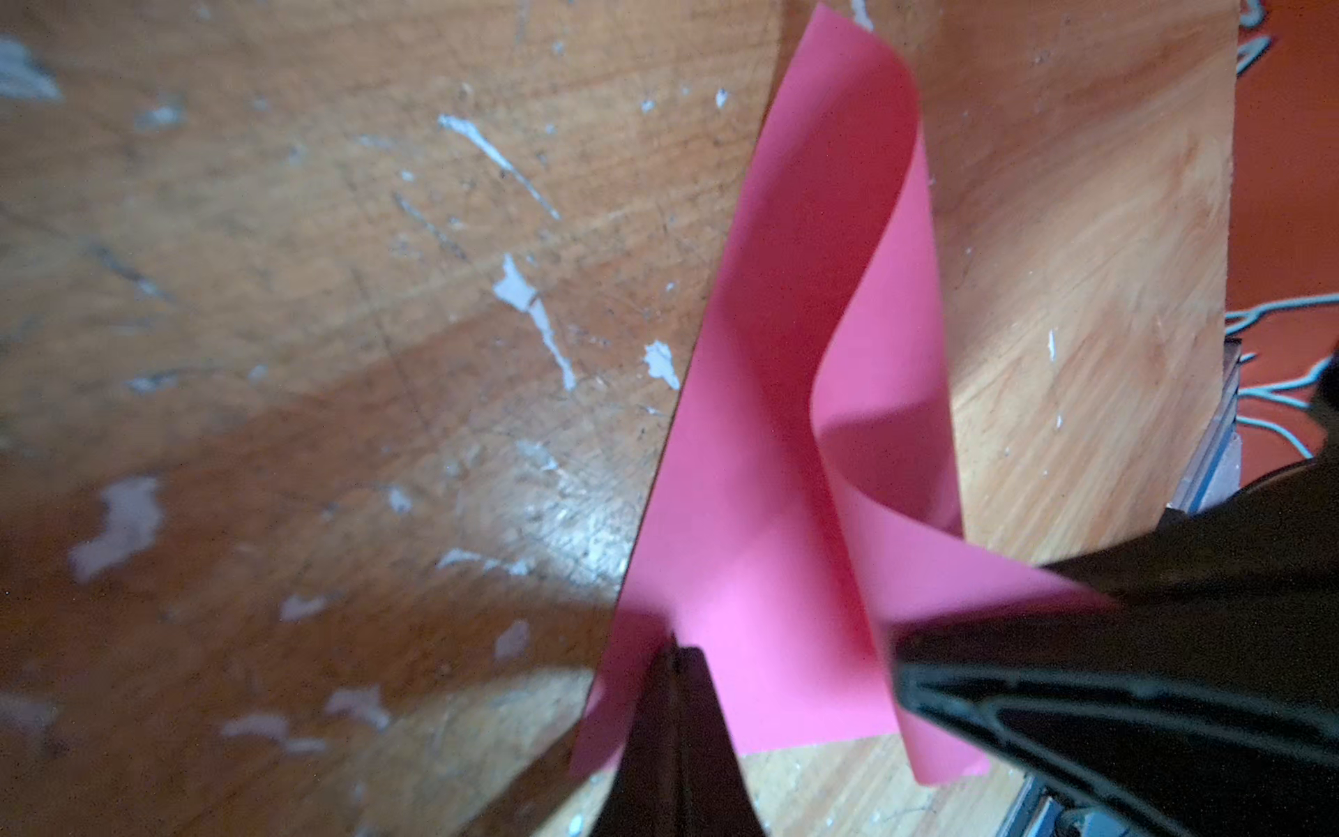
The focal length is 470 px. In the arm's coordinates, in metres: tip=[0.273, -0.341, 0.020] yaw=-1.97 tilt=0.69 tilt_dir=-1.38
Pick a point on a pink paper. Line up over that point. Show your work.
Pink paper: at (759, 449)
Where the gripper would land: (663, 662)
Error right in the picture ≈ 0.023 m
Error up in the picture ≈ 0.040 m
Picture right, in the arm's axes = (cos(yaw), sin(yaw)) = (cos(-1.97), sin(-1.97)) = (-0.389, -0.921)
Picture up, in the arm's axes = (-sin(yaw), cos(yaw)) = (0.921, -0.389)
Move = error right × picture right + error up × picture up = 0.023 × (-0.389, -0.921) + 0.040 × (0.921, -0.389) = (0.028, -0.037) m
Goal = tip + move = (0.273, -0.341) + (0.028, -0.037) = (0.301, -0.378) m
Distance to move = √(0.028² + (-0.037)²) = 0.046 m
Lined up before the move (within 0.02 m)? 0.046 ≥ 0.02, so no
